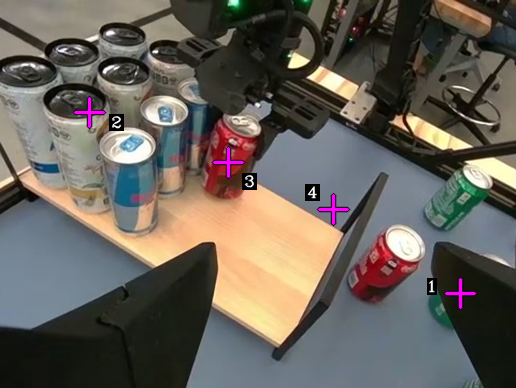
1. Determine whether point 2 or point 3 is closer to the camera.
point 2
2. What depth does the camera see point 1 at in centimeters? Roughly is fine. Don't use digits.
nine centimetres
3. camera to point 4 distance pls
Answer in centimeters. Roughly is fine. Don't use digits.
sixty-two centimetres
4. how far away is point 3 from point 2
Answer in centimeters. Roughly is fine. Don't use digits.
sixteen centimetres
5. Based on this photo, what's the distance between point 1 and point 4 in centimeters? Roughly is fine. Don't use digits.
fifty-four centimetres
